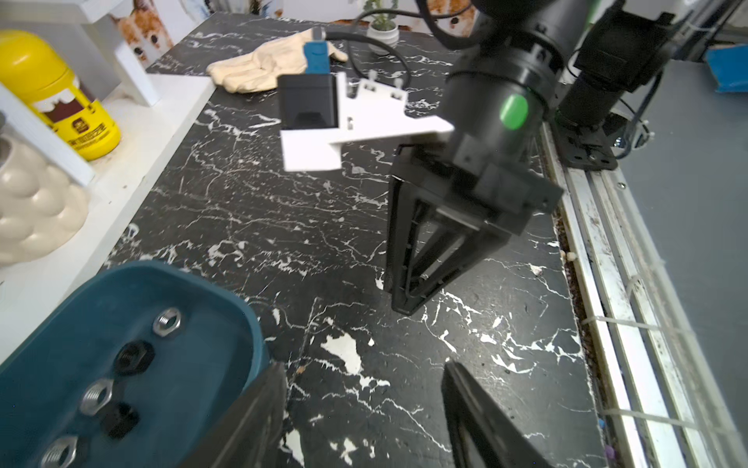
1. Viewing this photo on a small screen that starts at the top and scrolls down, which of the yellow jar or the silver nut at (167, 322) comes into view first?
The yellow jar.
2. Seen from the camera, would moving rightward make the gripper's sideways miss of the black nut at (136, 355) worse?
Yes.
